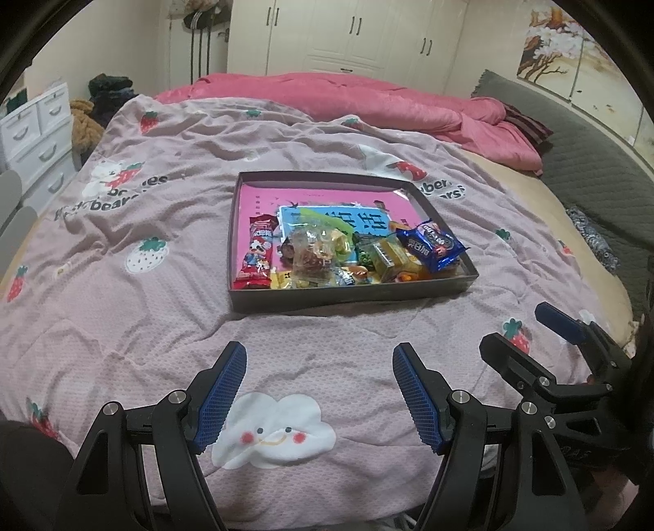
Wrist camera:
Operator: Which has the larger distance to the camera, the blue packet at column 431, row 244 or the rumpled pink duvet at column 368, row 98?
(A) the rumpled pink duvet (B) the blue packet
Robot: A
Operator: How far from the camera would you say the dark shallow tray at column 352, row 296 is?
(A) 9.9 inches (B) 19.9 inches
Robot: A
Operator: Say the depth of the yellow-green pack at column 388, row 255.
(A) 86.4 inches (B) 41.9 inches (C) 9.9 inches (D) 20.3 inches
Robot: C
Operator: Pixel column 245, row 103 — depth?
(A) 20.5 inches (B) 28.9 inches
Robot: A
